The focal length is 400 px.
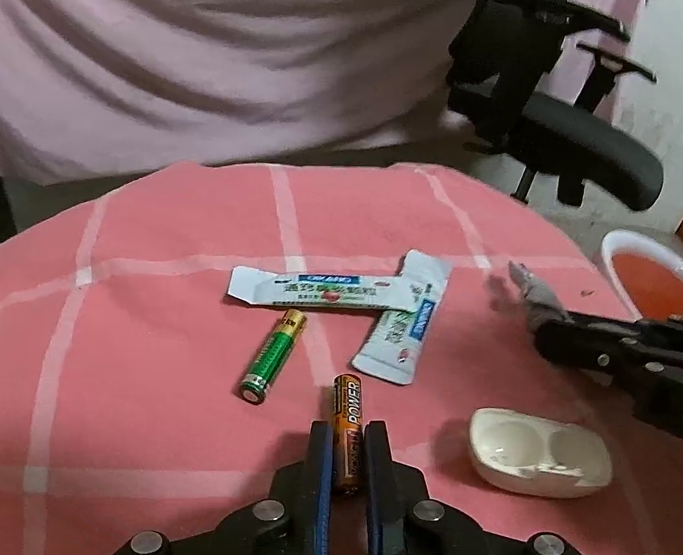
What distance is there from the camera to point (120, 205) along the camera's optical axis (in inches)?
7.70

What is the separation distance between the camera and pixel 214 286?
0.545 ft

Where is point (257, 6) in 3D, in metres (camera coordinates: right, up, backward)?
(-0.172, 0.575, -0.672)

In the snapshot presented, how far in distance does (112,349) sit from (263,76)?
2.663 ft

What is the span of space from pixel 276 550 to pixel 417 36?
0.996 m

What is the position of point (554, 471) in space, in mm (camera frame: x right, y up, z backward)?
(68, -59, -100)

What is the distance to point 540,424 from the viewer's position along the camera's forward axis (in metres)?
0.117

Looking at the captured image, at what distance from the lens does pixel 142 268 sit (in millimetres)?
166

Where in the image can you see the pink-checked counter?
[149, 415]

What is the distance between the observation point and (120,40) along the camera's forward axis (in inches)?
24.02

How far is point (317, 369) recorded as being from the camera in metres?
0.143

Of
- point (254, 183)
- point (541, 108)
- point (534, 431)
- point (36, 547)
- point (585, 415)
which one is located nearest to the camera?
point (36, 547)

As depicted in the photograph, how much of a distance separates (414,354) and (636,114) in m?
1.630

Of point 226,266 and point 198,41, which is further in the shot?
point 198,41

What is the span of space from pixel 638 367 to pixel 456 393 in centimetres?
7.1

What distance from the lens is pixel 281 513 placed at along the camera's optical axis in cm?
7.0

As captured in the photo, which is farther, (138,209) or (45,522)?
(138,209)

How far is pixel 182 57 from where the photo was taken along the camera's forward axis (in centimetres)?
69.1
